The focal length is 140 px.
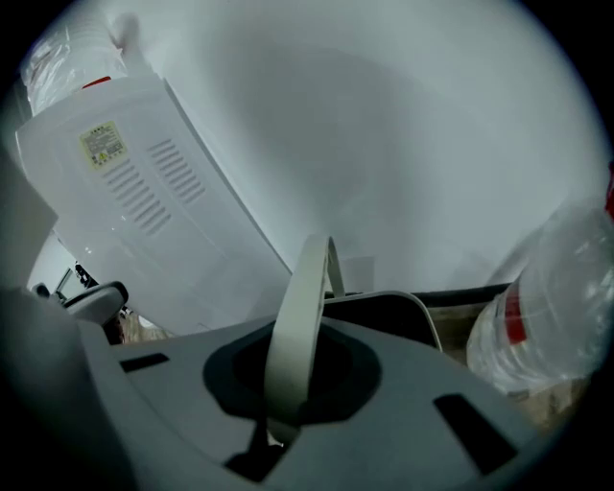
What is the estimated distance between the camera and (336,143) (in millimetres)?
162

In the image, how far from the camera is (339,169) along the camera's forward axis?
0.185 metres

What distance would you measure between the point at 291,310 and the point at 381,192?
0.648 feet

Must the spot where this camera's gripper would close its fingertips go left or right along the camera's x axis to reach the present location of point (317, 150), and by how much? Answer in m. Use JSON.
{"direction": "right", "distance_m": 0.025}

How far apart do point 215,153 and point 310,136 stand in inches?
7.08

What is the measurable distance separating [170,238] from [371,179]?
1.034 ft

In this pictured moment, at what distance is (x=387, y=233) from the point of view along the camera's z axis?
23.5 cm

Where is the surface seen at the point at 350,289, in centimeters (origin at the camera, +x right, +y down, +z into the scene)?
(14.0, 13.4, 41.1)

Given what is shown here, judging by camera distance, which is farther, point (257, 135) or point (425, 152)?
point (257, 135)

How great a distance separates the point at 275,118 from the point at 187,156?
177 millimetres

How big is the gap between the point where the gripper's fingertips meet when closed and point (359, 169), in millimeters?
190

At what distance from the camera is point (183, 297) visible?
0.624 feet

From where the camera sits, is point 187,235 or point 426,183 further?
point 187,235

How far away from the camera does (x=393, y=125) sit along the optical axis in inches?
4.87

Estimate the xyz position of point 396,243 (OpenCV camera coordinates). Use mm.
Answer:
(173, -3, 242)

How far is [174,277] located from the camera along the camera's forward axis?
18.1 cm

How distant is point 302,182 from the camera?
0.711 feet

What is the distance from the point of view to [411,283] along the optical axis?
31.1 cm

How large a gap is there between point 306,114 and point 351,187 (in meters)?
0.116

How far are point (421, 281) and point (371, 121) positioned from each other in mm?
359

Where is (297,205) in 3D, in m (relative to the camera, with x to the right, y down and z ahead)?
(-0.011, -0.069, 0.251)

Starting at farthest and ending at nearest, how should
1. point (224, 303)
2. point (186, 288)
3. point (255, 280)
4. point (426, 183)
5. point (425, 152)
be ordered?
point (255, 280) → point (224, 303) → point (186, 288) → point (426, 183) → point (425, 152)

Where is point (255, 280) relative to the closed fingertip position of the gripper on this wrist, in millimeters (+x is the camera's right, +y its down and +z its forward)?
(-110, 35, 230)

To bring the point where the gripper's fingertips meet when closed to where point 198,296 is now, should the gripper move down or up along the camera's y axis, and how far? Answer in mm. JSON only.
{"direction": "down", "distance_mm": 39}

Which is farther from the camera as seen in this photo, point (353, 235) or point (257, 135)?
point (353, 235)

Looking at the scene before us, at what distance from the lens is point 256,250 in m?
0.344

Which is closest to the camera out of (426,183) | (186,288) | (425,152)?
(425,152)
